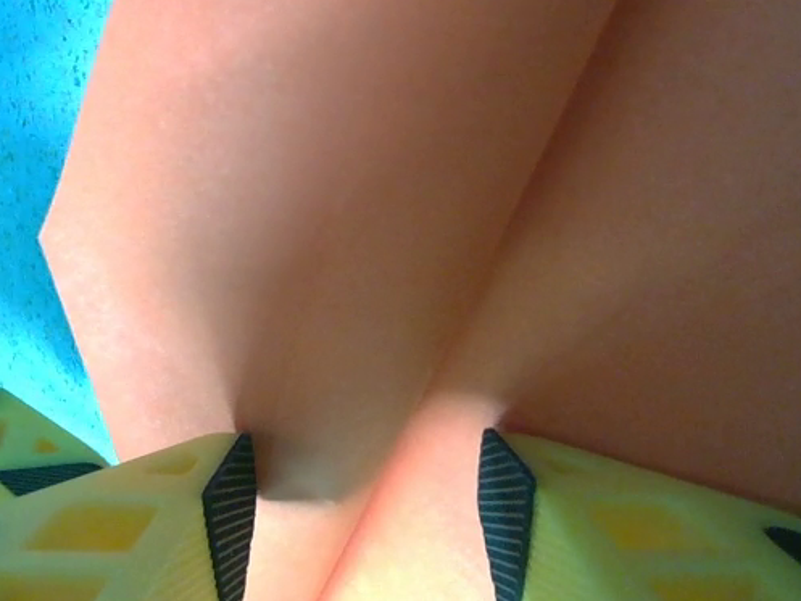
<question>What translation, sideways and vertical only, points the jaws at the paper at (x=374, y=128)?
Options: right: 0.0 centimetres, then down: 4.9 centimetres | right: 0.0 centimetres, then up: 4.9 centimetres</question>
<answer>right: 0.0 centimetres, then up: 4.9 centimetres</answer>
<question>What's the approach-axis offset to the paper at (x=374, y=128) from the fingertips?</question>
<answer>0.9 centimetres</answer>
